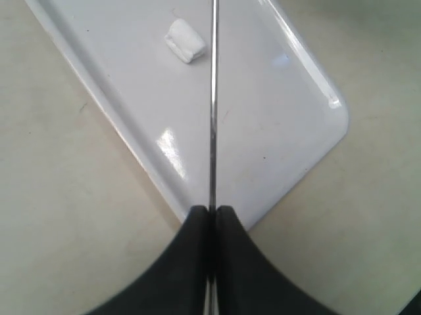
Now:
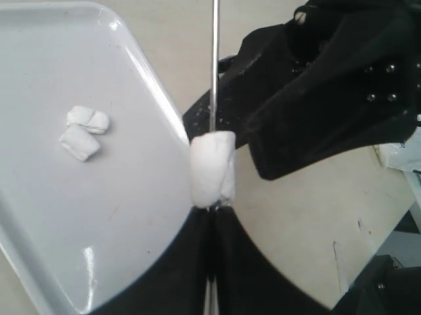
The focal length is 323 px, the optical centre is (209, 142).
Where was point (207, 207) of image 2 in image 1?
moved
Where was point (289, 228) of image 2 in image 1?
[417, 144]
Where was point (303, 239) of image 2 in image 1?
out of view
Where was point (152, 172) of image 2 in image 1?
[258, 77]
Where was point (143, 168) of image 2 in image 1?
[249, 72]
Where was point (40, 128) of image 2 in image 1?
[143, 28]
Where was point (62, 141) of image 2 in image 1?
[167, 37]
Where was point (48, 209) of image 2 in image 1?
[161, 110]
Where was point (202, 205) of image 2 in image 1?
moved
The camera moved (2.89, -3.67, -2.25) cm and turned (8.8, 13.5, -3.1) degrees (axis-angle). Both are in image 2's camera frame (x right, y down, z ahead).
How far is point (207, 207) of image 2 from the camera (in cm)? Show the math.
Match in image 1: it moved, so can't triangulate
Depth ≈ 11.0 cm
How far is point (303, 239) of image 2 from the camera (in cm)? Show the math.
Match in image 1: out of view, so can't triangulate
Depth ≈ 38.6 cm
